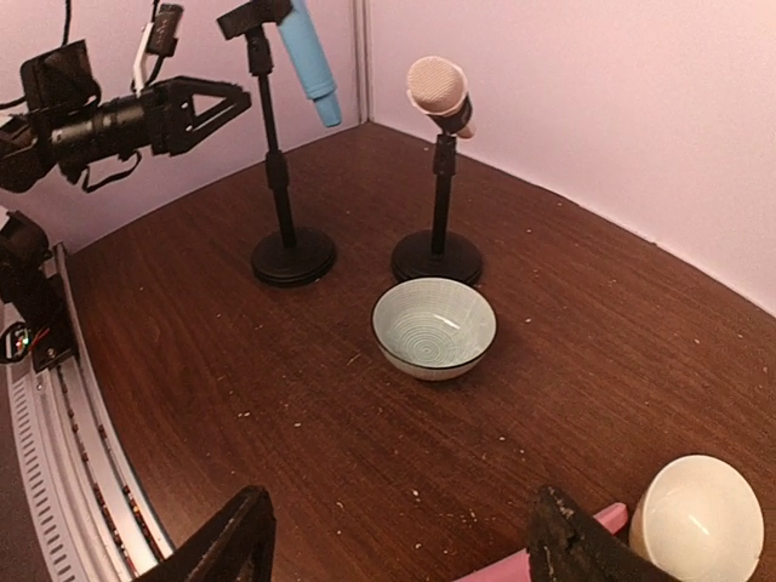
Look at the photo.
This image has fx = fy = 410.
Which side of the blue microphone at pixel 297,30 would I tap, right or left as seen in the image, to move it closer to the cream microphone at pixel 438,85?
left

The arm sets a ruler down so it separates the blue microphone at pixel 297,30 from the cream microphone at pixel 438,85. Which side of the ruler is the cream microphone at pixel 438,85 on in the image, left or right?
right

